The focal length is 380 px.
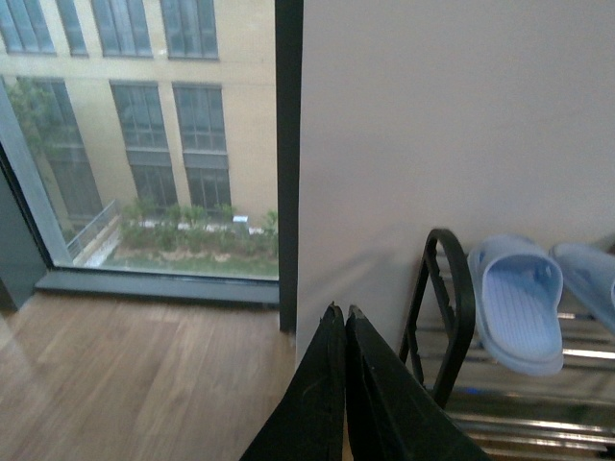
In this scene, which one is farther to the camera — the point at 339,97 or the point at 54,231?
the point at 54,231

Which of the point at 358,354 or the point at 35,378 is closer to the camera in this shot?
the point at 358,354

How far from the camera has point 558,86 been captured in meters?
0.462

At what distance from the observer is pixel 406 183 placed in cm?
54.3

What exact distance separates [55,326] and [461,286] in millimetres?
1166

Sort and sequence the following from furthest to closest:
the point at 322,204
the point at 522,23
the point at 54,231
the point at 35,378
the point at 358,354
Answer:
the point at 54,231 > the point at 35,378 > the point at 322,204 > the point at 522,23 > the point at 358,354

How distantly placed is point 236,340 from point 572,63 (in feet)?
3.094

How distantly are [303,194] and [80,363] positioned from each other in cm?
84.0

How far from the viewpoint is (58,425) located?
0.857 m

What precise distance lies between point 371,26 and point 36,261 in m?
1.284

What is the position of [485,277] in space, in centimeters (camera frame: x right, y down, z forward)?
(21.7, 5.0, 46.5)

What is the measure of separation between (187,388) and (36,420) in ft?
1.109

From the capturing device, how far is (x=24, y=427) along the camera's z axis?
2.804 feet

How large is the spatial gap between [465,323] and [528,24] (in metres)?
0.343

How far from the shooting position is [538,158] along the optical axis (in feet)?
1.693

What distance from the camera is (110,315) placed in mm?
1155

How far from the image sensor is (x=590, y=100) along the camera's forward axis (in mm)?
470

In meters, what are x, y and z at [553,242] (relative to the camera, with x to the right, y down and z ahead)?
(0.379, 0.010, 0.584)

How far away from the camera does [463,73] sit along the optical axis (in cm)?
45.9

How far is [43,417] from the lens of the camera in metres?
0.875

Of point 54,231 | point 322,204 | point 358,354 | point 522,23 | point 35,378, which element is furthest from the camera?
point 54,231

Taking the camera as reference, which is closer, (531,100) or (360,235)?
(531,100)

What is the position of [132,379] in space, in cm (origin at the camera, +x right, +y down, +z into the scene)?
(-44.0, 36.1, 95.7)
